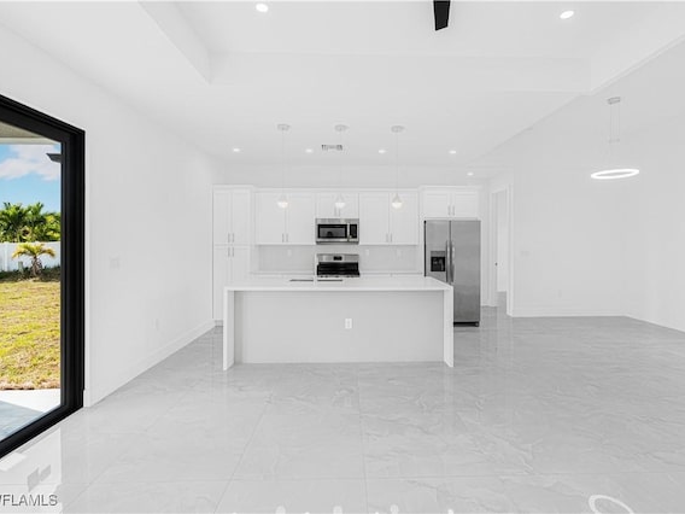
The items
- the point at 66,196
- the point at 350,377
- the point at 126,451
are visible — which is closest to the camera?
the point at 126,451

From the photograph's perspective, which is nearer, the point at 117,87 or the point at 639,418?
the point at 639,418

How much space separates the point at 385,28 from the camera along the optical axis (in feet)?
10.6

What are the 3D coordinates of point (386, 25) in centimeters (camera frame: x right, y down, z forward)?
(36, -185, 320)

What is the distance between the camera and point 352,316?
15.5 ft

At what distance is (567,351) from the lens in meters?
4.92

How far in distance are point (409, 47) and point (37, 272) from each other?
11.4ft

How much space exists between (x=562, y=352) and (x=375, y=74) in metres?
3.93

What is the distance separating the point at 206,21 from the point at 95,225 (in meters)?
1.95

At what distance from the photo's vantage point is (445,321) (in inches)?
178

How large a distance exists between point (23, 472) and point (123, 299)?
5.83 feet

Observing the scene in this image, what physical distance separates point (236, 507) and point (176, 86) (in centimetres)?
333

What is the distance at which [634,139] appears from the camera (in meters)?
6.57

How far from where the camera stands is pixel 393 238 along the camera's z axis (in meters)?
7.13

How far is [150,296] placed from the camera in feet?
14.8

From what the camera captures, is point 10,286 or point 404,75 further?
point 404,75

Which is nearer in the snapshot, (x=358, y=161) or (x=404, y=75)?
(x=404, y=75)

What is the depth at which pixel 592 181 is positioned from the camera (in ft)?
24.0

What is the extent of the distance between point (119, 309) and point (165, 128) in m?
2.29

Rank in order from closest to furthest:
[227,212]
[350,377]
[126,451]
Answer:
[126,451] < [350,377] < [227,212]

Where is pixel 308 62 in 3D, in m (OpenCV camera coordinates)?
(-0.31, -1.77, 3.68)

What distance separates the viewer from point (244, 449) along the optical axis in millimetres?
2641

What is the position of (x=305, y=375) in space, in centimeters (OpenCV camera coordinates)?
(-38, 123, 419)
